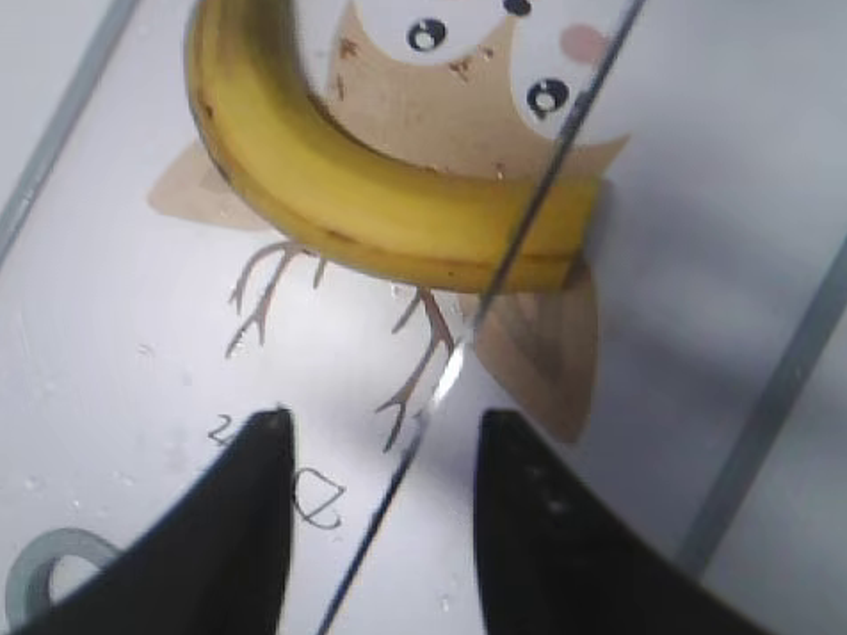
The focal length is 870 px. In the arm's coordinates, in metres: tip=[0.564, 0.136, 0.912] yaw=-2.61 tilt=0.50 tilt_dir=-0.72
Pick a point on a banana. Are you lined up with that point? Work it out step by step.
Banana: pixel (330, 148)
Going straight down, the gripper lands at: (453, 414)
Error right in the image ≈ -0.029 m
Error up in the image ≈ 0.071 m
Image right, in the arm's axes = (cos(yaw), sin(yaw)) = (cos(-2.61), sin(-2.61)) = (-0.862, -0.507)
Image up, in the arm's axes = (-sin(yaw), cos(yaw)) = (0.507, -0.862)
Move = error right * image right + error up * image up = -0.029 * (-0.862, -0.507) + 0.071 * (0.507, -0.862) = (0.061, -0.046) m
New position = tip + move = (0.564, 0.136) + (0.061, -0.046) = (0.625, 0.090) m
Distance to move = sqrt(0.061^2 + (-0.046)^2) = 0.076 m
Lined up (within 0.02 m)? 0.076 >= 0.02, so no
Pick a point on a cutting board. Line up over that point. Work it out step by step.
Cutting board: pixel (63, 381)
Going straight down, the gripper lands at: (453, 414)
Error right in the image ≈ -0.117 m
Error up in the image ≈ 0.007 m
Image right, in the arm's axes = (cos(yaw), sin(yaw)) = (cos(-2.61), sin(-2.61)) = (-0.862, -0.507)
Image up, in the arm's axes = (-sin(yaw), cos(yaw)) = (0.507, -0.862)
Move = error right * image right + error up * image up = -0.117 * (-0.862, -0.507) + 0.007 * (0.507, -0.862) = (0.104, 0.053) m
New position = tip + move = (0.564, 0.136) + (0.104, 0.053) = (0.668, 0.189) m
Distance to move = sqrt(0.104^2 + 0.053^2) = 0.117 m
Lined up to begin with (within 0.02 m)? 0.117 >= 0.02, so no
